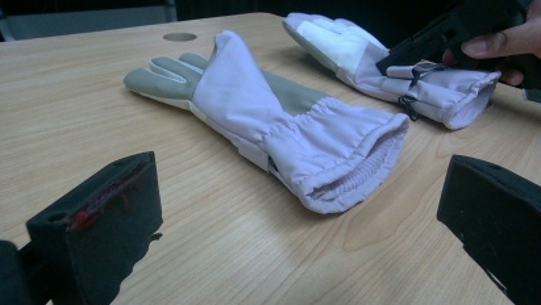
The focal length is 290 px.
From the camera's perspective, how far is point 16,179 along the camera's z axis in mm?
175

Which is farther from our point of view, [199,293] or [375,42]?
[375,42]

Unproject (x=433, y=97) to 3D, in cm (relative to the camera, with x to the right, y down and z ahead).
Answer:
(14.9, -5.0, 25.9)

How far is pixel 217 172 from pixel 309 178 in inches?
2.75

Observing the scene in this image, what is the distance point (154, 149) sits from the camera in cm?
20.8

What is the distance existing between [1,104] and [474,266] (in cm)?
36.3

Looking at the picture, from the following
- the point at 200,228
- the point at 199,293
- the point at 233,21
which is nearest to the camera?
the point at 199,293

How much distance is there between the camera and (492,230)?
7.0cm

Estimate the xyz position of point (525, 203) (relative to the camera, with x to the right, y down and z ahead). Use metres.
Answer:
(0.056, 0.011, 0.062)

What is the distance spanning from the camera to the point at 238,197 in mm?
176

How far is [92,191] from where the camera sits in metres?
0.063

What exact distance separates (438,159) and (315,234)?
13.3 cm

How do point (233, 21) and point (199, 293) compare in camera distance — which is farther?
point (233, 21)

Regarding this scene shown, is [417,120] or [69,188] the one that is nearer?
[69,188]

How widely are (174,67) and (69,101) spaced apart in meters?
0.097

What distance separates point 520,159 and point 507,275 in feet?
0.727

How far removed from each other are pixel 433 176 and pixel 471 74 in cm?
12.5

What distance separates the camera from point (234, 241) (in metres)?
0.150

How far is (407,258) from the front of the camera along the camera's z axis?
149mm

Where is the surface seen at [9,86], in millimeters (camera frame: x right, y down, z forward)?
(-247, -63, 272)

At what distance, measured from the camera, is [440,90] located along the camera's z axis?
26.0cm

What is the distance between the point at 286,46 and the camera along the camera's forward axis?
43.3cm

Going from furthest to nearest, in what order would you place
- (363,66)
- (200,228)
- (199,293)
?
(363,66) → (200,228) → (199,293)
